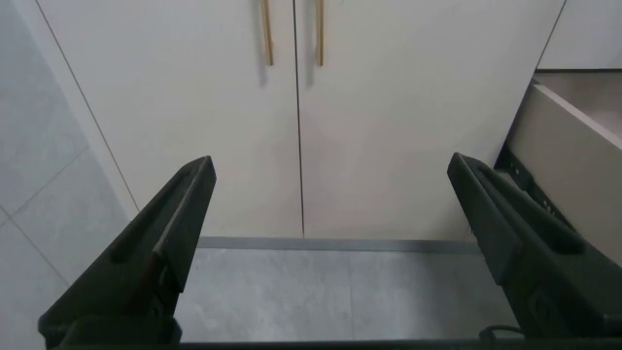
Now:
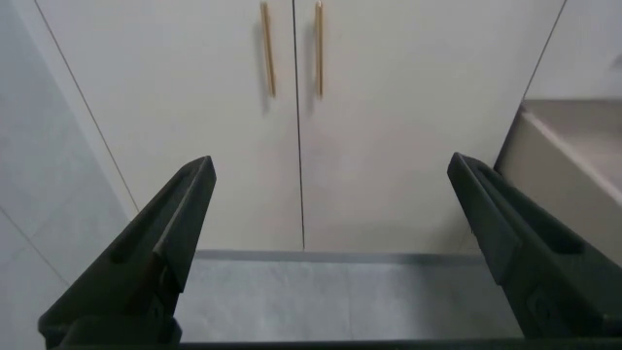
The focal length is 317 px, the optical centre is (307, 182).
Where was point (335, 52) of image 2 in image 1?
[337, 19]
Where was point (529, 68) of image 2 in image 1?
[542, 36]
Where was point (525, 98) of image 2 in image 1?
[537, 70]
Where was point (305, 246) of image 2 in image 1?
[305, 232]
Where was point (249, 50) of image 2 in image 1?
[245, 16]
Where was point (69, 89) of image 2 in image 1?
[56, 61]
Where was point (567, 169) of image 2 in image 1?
[584, 140]
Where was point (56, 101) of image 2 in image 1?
[42, 73]
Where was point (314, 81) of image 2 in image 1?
[314, 51]
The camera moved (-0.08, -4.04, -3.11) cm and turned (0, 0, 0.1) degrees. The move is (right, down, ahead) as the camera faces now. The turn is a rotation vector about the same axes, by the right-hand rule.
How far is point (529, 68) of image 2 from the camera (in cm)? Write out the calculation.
Match in image 1: (542, 36)
Lens distortion: too large to triangulate
Estimated depth ≈ 52.4 cm
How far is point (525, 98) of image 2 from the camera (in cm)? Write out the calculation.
Match in image 1: (537, 70)
Lens distortion: too large to triangulate
Estimated depth ≈ 55.8 cm
